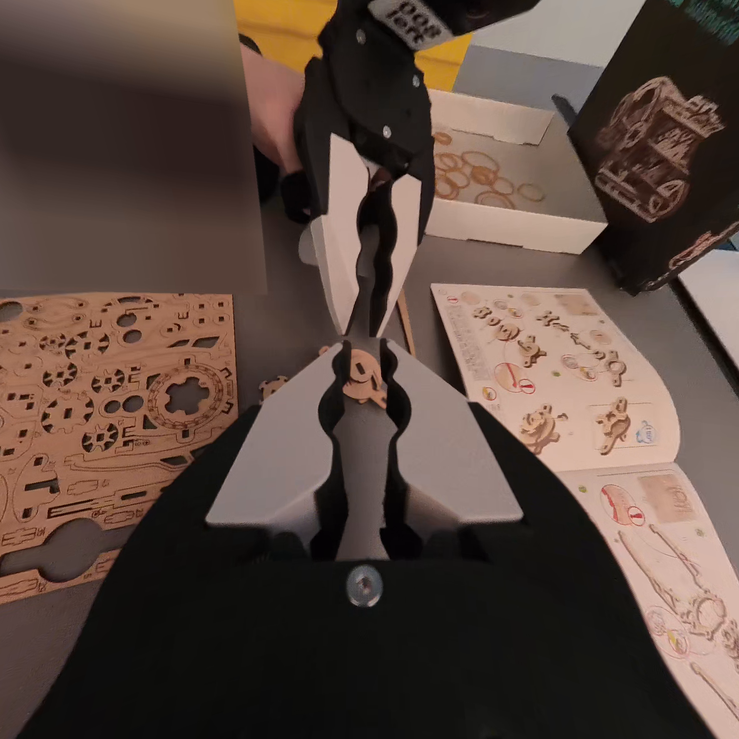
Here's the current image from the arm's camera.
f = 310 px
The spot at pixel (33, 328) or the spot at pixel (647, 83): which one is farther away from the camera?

the spot at pixel (647, 83)

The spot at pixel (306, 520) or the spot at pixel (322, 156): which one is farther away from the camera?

the spot at pixel (322, 156)

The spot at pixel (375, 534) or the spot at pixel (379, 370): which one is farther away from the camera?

the spot at pixel (379, 370)

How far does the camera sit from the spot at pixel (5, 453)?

6 in

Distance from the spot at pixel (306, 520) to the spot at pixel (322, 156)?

7 in

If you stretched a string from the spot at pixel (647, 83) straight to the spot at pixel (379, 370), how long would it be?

12 in

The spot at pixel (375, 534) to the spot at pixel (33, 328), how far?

9 in

